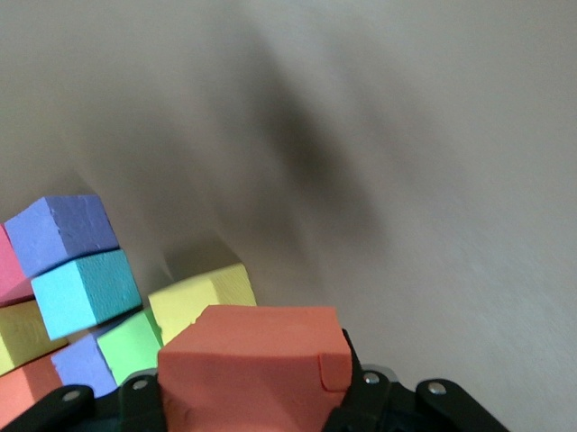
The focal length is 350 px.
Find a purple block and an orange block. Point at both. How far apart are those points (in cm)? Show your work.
Purple block: at (59, 229), depth: about 30.3 cm
Orange block: at (247, 369), depth: about 10.5 cm
Gap across the image: about 19.3 cm
Depth gap = 30.3 - 10.5 = 19.8 cm
Distance = sqrt(gap across the image^2 + depth gap^2) = sqrt(19.3^2 + 19.8^2) = 27.7 cm
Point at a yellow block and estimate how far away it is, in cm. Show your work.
Position in the image: (177, 305)
Opposite edges: (156, 319), (248, 280)
Size in the image = sqrt((248 - 156)^2 + (319 - 280)^2) = 100 px
Real size: about 7.9 cm
Depth = focal length * real size / size in the image = 350 * 7.9 / 100 = 27.6 cm
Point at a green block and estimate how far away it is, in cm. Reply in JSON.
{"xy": [131, 346], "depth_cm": 28.0}
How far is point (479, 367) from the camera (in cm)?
26.5
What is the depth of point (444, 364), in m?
0.272
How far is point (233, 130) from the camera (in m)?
0.314
